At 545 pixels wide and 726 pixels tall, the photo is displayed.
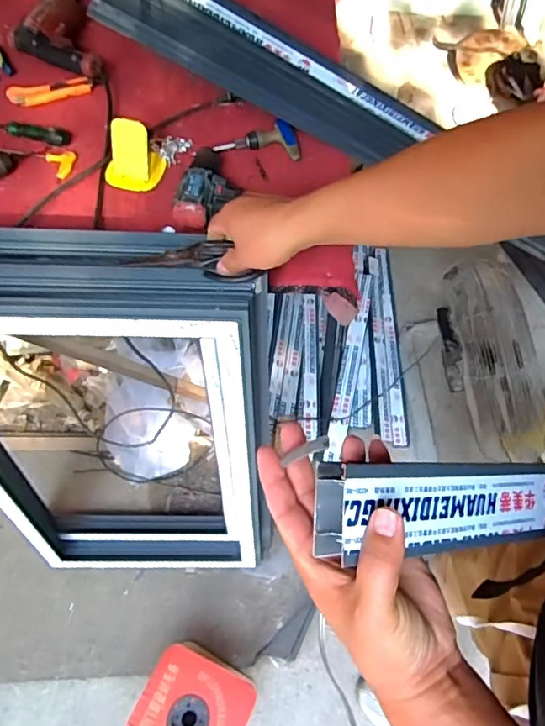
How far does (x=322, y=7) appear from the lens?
1.26 meters

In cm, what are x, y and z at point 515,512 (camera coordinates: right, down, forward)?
(19.9, 12.3, 40.1)

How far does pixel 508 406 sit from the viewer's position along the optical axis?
4.191 feet

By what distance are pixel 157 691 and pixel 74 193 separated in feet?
3.27

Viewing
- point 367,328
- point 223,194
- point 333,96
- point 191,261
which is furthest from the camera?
point 367,328

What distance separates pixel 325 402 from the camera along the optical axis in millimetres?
1456

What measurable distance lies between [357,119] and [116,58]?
1.539ft

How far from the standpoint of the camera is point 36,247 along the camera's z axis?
0.73 metres

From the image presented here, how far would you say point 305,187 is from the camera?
86.1 centimetres

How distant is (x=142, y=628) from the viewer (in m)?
1.28

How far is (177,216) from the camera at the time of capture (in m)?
0.80

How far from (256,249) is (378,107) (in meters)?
0.56

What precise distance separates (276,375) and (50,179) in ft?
2.67

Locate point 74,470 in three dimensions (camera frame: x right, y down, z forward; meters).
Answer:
(-0.553, 0.304, 1.470)

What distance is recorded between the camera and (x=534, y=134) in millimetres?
351

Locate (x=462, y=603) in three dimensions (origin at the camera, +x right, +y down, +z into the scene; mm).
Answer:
(261, 329, 675)

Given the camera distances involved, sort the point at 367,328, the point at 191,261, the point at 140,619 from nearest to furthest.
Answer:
the point at 191,261
the point at 140,619
the point at 367,328

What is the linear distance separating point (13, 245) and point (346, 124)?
0.57 metres

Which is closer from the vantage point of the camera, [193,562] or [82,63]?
[82,63]

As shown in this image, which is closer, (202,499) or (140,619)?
(140,619)

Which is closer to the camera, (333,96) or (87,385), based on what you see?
(333,96)

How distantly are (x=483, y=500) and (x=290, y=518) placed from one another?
150 millimetres

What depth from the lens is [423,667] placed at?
0.31m
